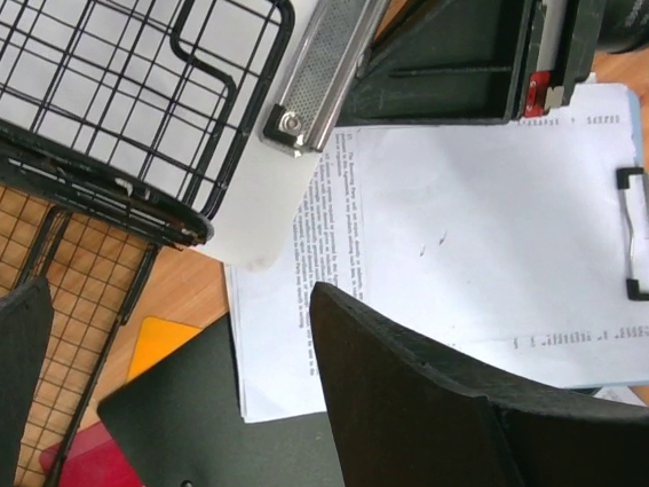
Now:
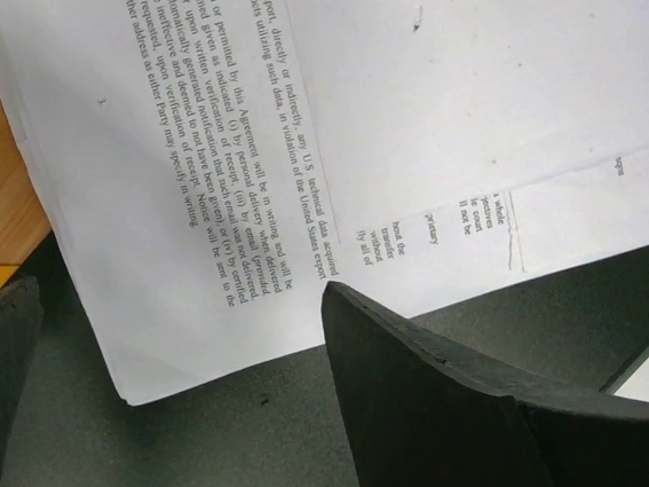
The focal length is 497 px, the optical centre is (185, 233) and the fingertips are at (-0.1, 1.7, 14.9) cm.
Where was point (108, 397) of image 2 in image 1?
[236, 415]
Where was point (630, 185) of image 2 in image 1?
[521, 354]
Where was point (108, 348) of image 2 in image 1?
[243, 386]
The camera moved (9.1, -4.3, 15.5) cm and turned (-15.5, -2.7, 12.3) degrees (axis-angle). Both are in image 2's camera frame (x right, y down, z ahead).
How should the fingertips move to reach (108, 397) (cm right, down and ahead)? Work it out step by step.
In image 1: (236, 415)
Lens distortion: small
Without the rotation = (236, 415) rotated by (15.5, 2.7, -12.3) degrees = (278, 258)
Shift in x = 278 − 108 = 170 px
Pixels from centre = 278 − 185 = 93 px
Depth = (focal length × move right − pixels from centre × move ahead) ÷ shift = (497 × 9.1 − 93 × 15.5) ÷ 170 = (4522.7 − 1441.5) ÷ 170 = 3081.2 ÷ 170 = 18.1 cm
Right of the camera = (x − centre x) × depth ÷ focal length = (108 − 185) × 18.1 ÷ 497 = -2.8 cm
Down from the camera = (y − centre y) × depth ÷ focal length = (397 − 233) × 18.1 ÷ 497 = 6.0 cm
Offset = (right, down, depth) − fingertips = (-2.8, 6.0, 18.1) − (-0.1, 1.7, 14.9) = (-2.7, 4.3, 3.2) cm
Between the fingers? no
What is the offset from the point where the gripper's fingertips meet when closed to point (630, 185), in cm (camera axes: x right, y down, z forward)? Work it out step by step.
In image 1: (521, 354)
Lens distortion: small
Without the rotation = (521, 354) rotated by (15.5, 2.7, -12.3) degrees = (557, 142)
Shift in x = 557 − 630 = -73 px
Pixels from centre = 557 − 185 = 372 px
Depth = (focal length × move right − pixels from centre × move ahead) ÷ shift = (497 × 9.1 − 372 × 15.5) ÷ (-73) = (4522.7 − 5766) ÷ (-73) = -1243.3 ÷ (-73) = 17.0 cm
Right of the camera ≈ 15.5 cm
Down from the camera ≈ -1.7 cm
Offset = (right, down, depth) − fingertips = (15.5, -1.7, 17.0) − (-0.1, 1.7, 14.9) = (15.6, -3.4, 2.1) cm
Between the fingers? no
